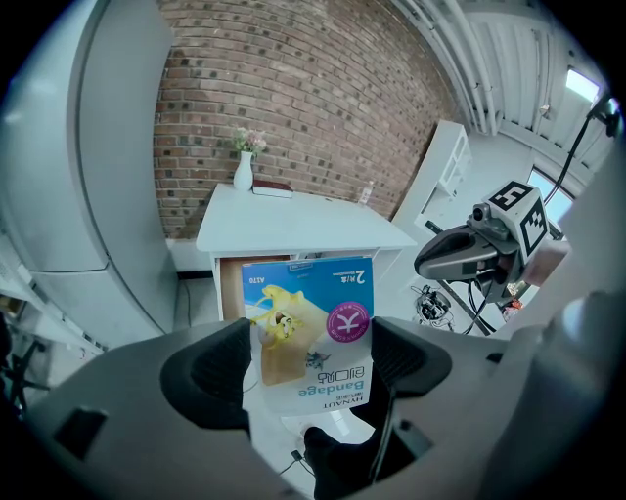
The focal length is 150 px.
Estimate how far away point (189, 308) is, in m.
0.860
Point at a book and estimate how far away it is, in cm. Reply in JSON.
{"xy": [266, 187], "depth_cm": 77.9}
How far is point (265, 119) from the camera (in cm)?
66.4
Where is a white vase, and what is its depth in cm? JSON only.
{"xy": [245, 178], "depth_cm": 72.8}
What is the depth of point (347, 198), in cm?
132.2
